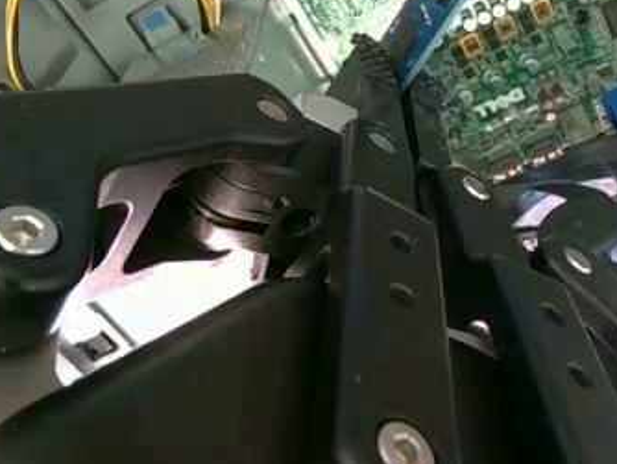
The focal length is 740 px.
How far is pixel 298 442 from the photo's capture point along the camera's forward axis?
0.230 feet

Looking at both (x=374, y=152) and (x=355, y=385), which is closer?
(x=355, y=385)

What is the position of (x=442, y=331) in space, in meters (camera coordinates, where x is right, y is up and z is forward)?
(0.015, -0.011, 0.082)

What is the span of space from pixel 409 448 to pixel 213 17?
297 millimetres

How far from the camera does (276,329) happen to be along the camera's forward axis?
8.1 cm

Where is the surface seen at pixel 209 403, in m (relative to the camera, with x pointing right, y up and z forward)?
(-0.009, -0.016, 0.070)

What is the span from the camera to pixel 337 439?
64mm

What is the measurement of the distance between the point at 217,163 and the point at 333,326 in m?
0.038

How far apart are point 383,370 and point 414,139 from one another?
0.072m

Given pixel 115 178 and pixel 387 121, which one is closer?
pixel 115 178

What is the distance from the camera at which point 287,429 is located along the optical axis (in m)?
0.071

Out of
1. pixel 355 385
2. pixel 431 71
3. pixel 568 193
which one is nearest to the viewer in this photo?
pixel 355 385

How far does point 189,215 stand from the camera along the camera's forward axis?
0.364 ft

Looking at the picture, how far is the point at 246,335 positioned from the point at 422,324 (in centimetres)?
1.9

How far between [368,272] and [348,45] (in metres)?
0.288

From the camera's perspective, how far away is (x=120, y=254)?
0.097 metres

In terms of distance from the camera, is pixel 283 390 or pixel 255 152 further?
pixel 255 152

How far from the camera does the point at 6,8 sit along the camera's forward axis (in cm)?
31.8

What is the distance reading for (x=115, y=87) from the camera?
9.9 cm

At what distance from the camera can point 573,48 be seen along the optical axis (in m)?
0.350

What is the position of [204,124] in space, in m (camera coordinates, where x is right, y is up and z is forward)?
(-0.014, 0.015, 0.101)

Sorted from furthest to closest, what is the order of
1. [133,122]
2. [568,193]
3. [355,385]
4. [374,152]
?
[568,193]
[374,152]
[133,122]
[355,385]

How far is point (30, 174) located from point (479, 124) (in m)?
0.327
